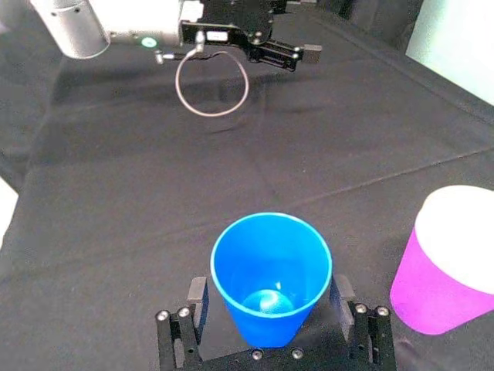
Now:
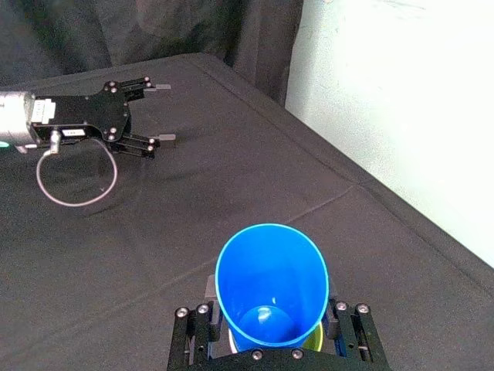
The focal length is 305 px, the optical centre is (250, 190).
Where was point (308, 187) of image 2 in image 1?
[452, 134]
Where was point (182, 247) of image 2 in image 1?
[309, 173]
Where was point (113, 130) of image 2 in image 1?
[258, 33]
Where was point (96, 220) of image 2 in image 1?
[218, 139]
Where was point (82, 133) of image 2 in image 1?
[225, 37]
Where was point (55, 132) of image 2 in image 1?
[200, 33]
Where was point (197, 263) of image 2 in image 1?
[327, 189]
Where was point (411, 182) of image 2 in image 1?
out of view
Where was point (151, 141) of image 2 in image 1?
[296, 49]
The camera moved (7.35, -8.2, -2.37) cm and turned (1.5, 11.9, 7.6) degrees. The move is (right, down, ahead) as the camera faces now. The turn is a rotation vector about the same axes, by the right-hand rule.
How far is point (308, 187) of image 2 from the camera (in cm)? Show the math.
In image 1: (452, 134)
Lens distortion: small
Corrected for the turn = (452, 134) rotated by (-1.5, -11.9, -7.6) degrees = (363, 128)
Disparity in y = 128 - 187 = -59 px
Pixels from centre = 128 - 190 = -62 px
Depth = (focal length * move down - pixels from centre * move ahead) / disparity = (305 * (-8.2) - (-62) * (-2.37)) / (-59) = (-2501 - 146.94) / (-59) = -2647.94 / (-59) = 44.9 cm
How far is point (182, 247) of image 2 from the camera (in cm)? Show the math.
In image 1: (309, 173)
Lens distortion: small
Corrected for the turn = (309, 173) rotated by (-1.5, -11.9, -7.6) degrees = (243, 178)
Disparity in y = 178 - 247 = -69 px
Pixels from centre = 178 - 190 = -12 px
Depth = (focal length * move down - pixels from centre * move ahead) / disparity = (305 * (-8.2) - (-12) * (-2.37)) / (-69) = (-2501 - 28.44) / (-69) = -2529.44 / (-69) = 36.7 cm
